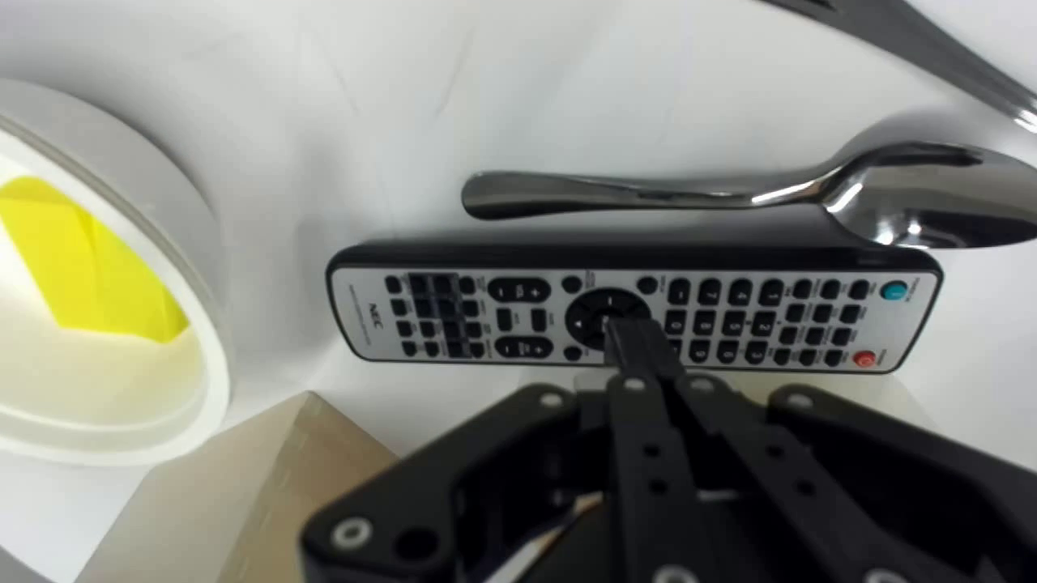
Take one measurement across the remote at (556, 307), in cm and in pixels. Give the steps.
Real size ≈ 20.1 cm
Edge pixels: (332, 306), (930, 310)
Apparent size = √((930 − 332)² + (310 − 306)²) = 598 px
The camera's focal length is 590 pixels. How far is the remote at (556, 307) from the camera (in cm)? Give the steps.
Depth = focal length × real size / apparent size = 590 × 20.1 / 598 = 19.8 cm
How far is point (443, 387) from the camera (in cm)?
26.3
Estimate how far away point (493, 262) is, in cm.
19.6
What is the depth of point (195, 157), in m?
0.20
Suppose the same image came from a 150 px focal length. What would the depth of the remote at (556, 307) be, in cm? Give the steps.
Depth = focal length × real size / apparent size = 150 × 20.1 / 598 = 5.0 cm
